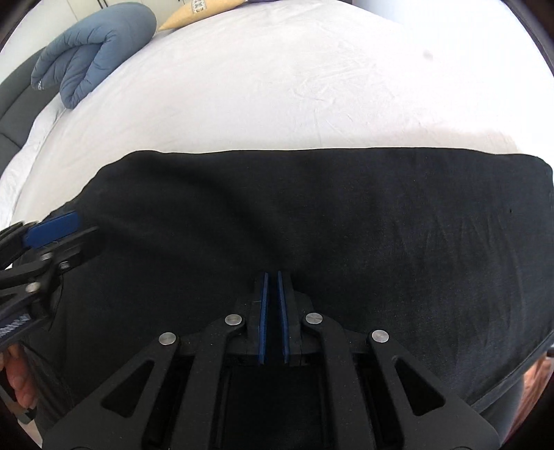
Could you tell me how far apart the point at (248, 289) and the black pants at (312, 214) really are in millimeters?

60 mm

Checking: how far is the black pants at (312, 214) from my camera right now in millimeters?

132 mm

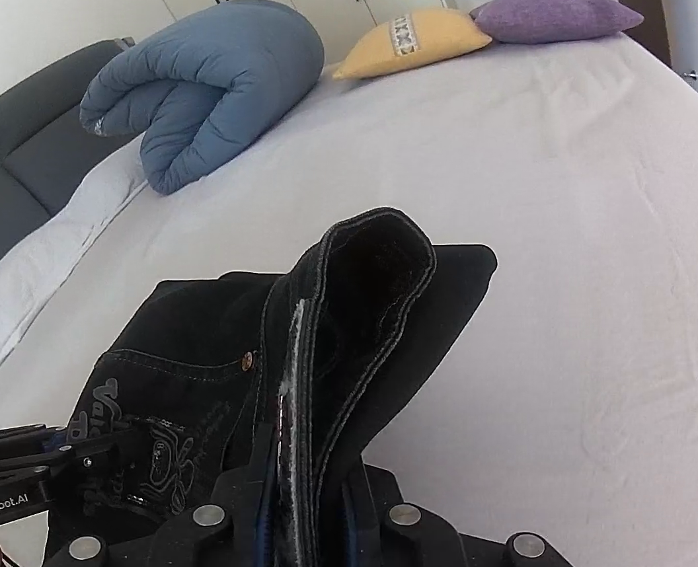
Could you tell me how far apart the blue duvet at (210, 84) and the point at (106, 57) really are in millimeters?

1232 mm

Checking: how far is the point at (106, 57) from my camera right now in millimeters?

1557 mm

